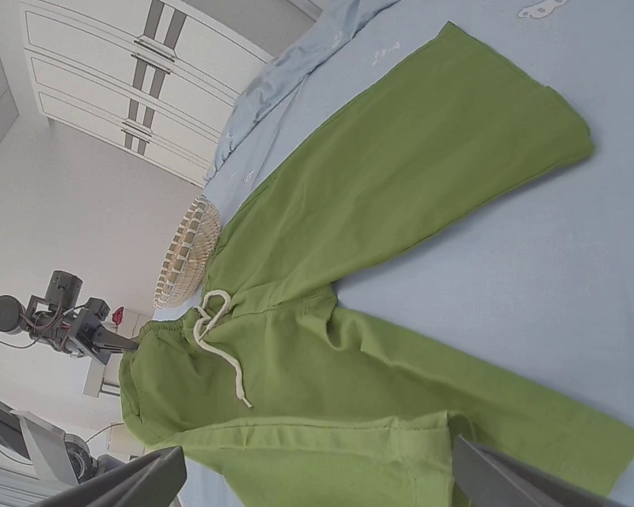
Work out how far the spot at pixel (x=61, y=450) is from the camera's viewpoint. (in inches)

That's 11.1 in.

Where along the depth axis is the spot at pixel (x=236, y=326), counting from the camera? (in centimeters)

That's 30.3 cm.

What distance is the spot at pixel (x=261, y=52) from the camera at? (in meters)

About 1.239 m from the camera.

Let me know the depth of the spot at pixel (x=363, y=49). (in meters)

It's about 0.464 m away.

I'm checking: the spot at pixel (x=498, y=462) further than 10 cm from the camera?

nope

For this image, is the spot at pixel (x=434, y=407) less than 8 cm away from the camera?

nope

